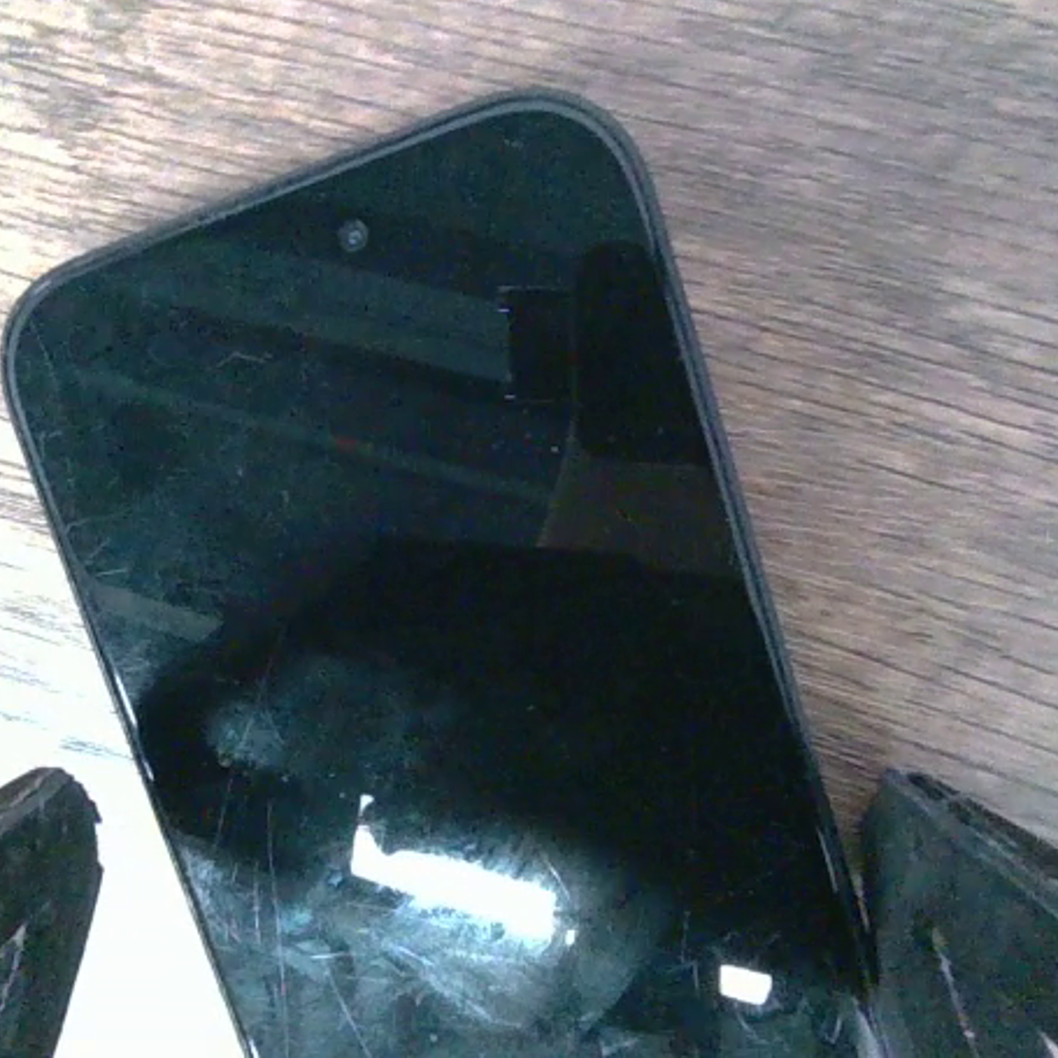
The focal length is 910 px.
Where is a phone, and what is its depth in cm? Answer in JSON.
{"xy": [377, 447], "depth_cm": 9.5}
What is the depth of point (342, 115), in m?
0.097
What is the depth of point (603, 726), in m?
0.095
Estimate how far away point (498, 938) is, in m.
0.100
